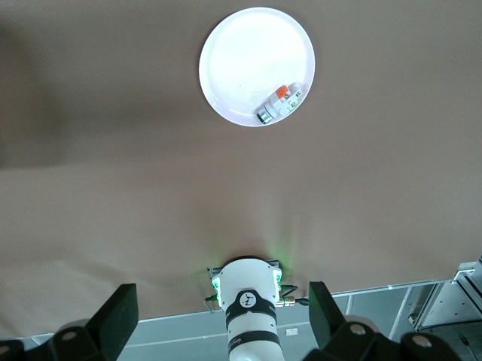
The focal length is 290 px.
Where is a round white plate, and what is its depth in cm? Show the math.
Location: (258, 52)
Endpoints: (205, 95), (306, 34)
Apparent size = √((306 - 205)² + (95 - 34)²) = 118 px
True size ≈ 18.5 cm
Distance from the camera = focal length · true size / apparent size = 290 · 18.5 / 118 = 45.5 cm
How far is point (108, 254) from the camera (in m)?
0.706
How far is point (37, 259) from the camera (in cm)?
69.7
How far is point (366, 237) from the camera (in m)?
0.745
